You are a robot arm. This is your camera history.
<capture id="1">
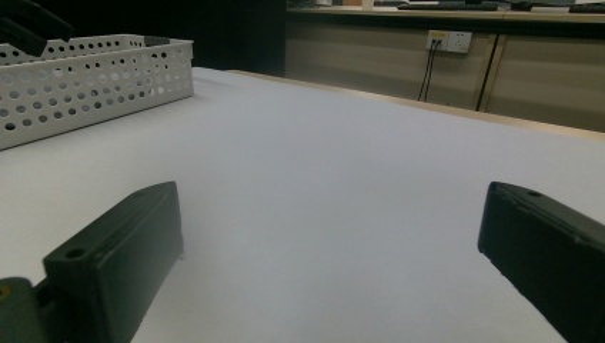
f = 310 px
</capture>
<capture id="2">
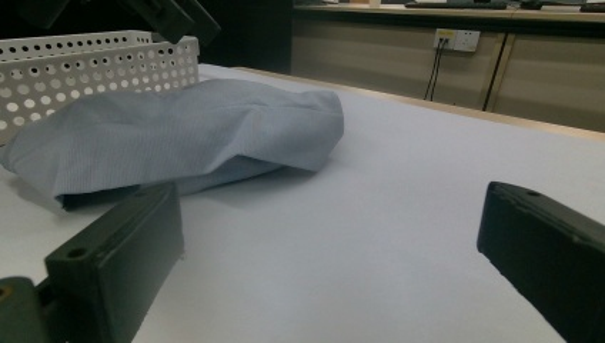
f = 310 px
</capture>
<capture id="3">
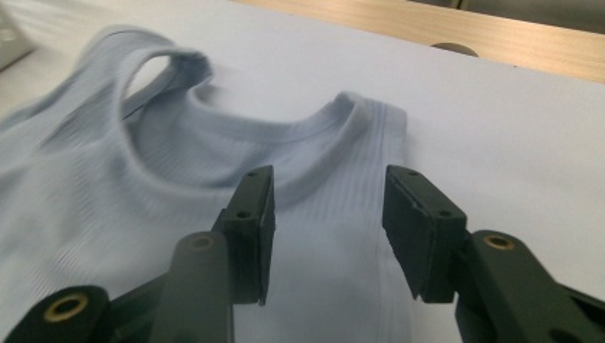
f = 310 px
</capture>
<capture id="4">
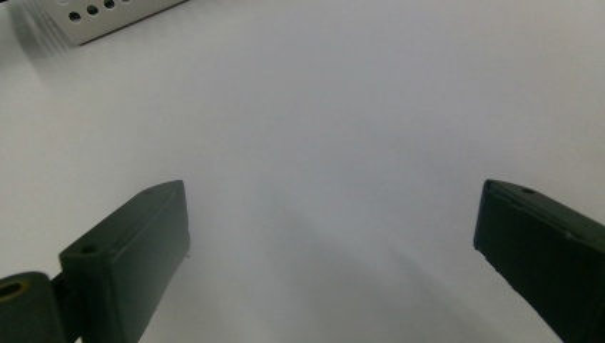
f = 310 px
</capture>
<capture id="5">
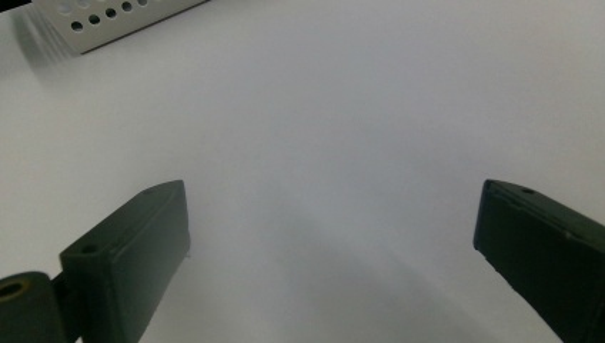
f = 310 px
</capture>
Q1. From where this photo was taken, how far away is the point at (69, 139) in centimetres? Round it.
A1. about 21 cm

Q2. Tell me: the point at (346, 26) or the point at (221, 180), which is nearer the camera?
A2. the point at (221, 180)

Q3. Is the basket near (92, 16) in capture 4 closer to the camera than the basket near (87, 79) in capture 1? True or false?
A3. true

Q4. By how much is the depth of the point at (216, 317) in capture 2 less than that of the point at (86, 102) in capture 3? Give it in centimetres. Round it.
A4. 4 cm

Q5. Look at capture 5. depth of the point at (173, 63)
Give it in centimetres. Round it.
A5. about 25 cm

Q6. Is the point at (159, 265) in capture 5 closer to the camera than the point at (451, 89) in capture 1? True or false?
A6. true

